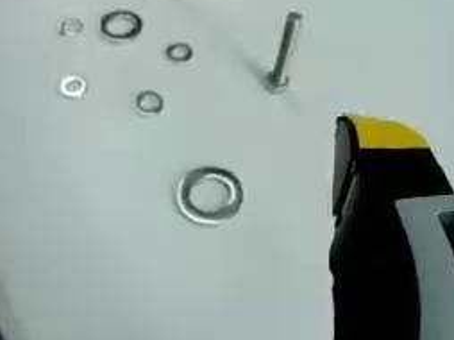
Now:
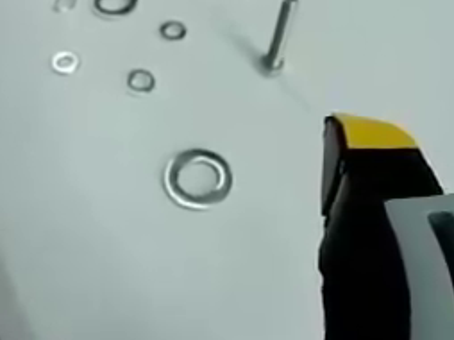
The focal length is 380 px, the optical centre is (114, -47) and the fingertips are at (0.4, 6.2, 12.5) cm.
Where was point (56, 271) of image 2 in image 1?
[69, 288]
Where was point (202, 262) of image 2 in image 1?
[215, 275]
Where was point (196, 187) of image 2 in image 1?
[207, 203]
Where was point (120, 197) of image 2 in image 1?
[132, 216]
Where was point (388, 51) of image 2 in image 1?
[391, 61]
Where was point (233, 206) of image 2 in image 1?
[243, 221]
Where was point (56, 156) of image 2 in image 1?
[66, 178]
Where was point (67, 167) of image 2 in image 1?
[77, 188]
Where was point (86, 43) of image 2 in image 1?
[94, 67]
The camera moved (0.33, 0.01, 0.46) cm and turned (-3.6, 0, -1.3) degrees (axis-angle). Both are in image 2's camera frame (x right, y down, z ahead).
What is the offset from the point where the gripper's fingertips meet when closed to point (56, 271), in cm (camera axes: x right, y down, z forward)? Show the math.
In image 1: (69, 288)
Lens distortion: too large to triangulate
Estimated depth ~ 13.3 cm
Right of the camera ~ -2.8 cm
Down from the camera ~ 15.2 cm
From the fingertips = (right, down, depth) - fingertips = (-2.8, 15.2, 13.3) - (0.4, 6.2, 12.5) = (-3.2, 9.0, 0.8) cm
Is that point where the fingertips would close? no
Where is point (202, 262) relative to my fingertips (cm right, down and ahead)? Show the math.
In image 1: (215, 275)
Lens distortion: too large to triangulate
Estimated depth ~ 13.2 cm
Right of the camera ~ 4.2 cm
Down from the camera ~ 14.6 cm
From the fingertips = (right, down, depth) - fingertips = (4.2, 14.6, 13.2) - (0.4, 6.2, 12.5) = (3.8, 8.4, 0.7) cm
Is that point where the fingertips would close? no
